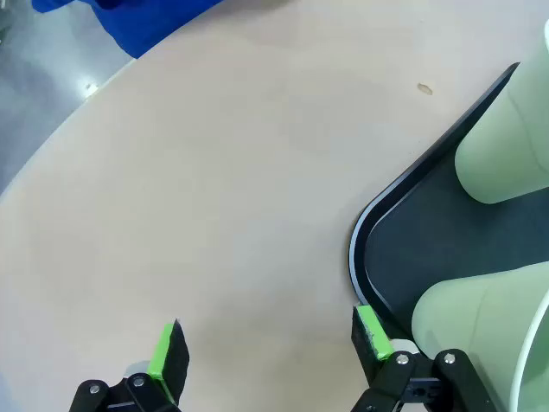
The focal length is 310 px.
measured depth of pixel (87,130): 0.277 metres.
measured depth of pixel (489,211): 0.229 metres.
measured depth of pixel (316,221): 0.243 metres.
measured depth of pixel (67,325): 0.235 metres.
